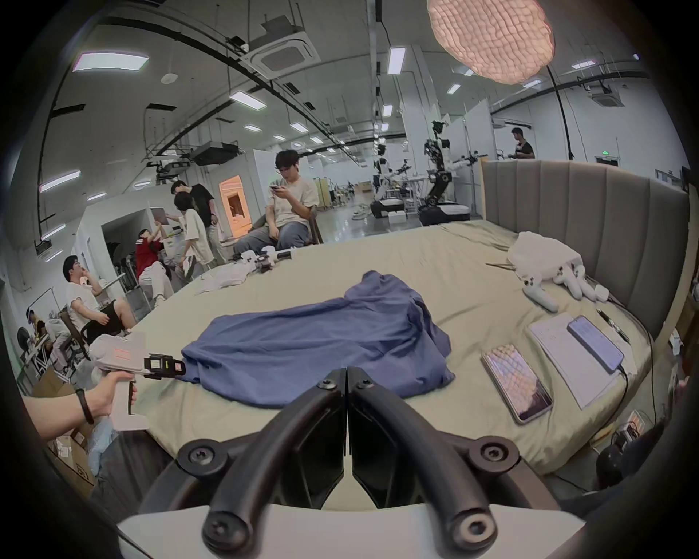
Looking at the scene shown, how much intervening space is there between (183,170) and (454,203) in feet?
28.354

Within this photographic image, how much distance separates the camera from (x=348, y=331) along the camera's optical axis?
0.435 meters

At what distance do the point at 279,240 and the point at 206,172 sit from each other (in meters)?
7.698

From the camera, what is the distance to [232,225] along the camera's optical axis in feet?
22.318

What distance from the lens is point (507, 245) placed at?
65.6 centimetres

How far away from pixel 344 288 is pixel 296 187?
1.417 meters

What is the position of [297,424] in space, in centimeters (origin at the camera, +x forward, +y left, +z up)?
(5.8, 1.8, -4.9)

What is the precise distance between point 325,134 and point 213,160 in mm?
4260

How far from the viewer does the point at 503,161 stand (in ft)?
2.306

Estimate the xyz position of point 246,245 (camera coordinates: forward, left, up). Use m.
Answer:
(1.361, 0.746, 0.249)

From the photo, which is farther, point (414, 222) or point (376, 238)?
point (414, 222)

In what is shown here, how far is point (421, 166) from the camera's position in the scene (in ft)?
16.147

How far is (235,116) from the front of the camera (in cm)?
510.7

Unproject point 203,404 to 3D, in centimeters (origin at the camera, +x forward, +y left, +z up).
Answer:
(29.4, 29.1, -24.8)

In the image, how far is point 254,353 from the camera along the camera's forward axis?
423mm

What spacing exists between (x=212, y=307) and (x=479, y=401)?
0.881 m

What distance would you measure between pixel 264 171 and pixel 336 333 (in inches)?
308.05

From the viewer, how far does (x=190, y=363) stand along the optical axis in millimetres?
401

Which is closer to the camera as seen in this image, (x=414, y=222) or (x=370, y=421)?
(x=370, y=421)

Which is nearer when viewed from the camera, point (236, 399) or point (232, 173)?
point (236, 399)

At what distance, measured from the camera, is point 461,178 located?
10.877 ft

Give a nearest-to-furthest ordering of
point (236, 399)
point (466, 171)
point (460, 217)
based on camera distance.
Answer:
1. point (236, 399)
2. point (460, 217)
3. point (466, 171)

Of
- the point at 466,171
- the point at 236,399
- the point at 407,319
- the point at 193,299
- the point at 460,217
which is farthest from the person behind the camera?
the point at 466,171
